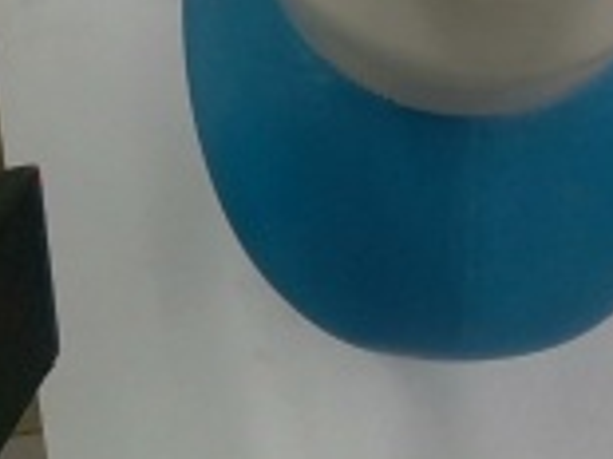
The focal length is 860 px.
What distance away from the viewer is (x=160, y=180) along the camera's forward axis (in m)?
0.246

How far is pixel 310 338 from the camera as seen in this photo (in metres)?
0.238

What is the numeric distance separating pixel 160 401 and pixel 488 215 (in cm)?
18.4

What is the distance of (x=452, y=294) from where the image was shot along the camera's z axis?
0.077 m

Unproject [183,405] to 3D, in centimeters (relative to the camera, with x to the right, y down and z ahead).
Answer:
(-3.3, 4.7, 24.0)

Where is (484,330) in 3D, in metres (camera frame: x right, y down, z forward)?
(0.017, 0.009, 0.080)

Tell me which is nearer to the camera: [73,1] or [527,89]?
[527,89]

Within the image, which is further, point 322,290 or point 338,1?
point 322,290

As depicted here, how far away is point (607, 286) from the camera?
7.9cm

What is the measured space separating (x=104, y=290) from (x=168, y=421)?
0.040 meters

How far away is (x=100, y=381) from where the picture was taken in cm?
24.2

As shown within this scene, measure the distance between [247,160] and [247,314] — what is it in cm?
16.8

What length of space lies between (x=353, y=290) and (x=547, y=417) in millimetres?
170

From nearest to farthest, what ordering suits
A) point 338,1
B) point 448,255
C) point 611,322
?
point 338,1 → point 448,255 → point 611,322

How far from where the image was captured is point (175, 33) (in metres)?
0.250

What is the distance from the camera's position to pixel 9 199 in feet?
0.291

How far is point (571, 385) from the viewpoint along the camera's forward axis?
0.231m
